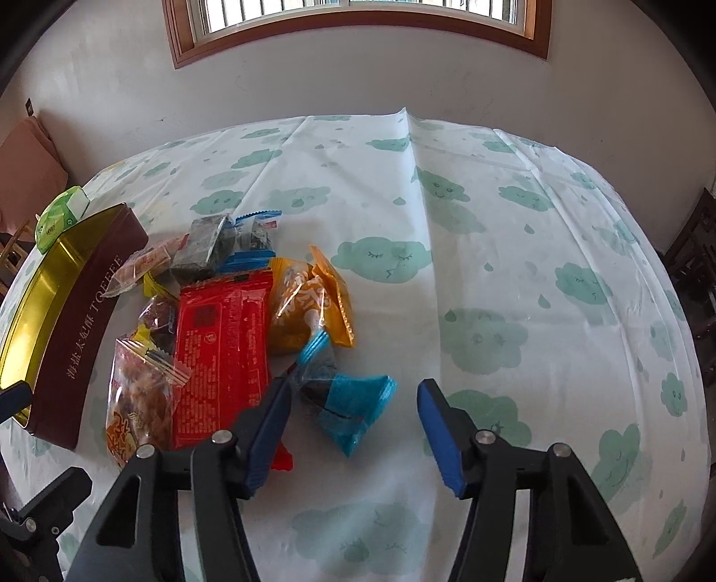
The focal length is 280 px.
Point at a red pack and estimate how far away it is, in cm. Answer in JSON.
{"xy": [222, 314], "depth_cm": 13.8}
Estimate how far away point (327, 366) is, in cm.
13.0
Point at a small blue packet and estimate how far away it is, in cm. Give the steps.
Pixel: (344, 403)
Endpoints: (296, 364), (374, 421)
Apparent size = √((374 − 296)² + (421 − 364)²) = 97 px
Real size ≈ 4.4 cm
Depth = focal length × real size ÷ apparent size = 280 × 4.4 ÷ 97 = 12.7 cm
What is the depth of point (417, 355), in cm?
15.0
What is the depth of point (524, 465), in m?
0.062
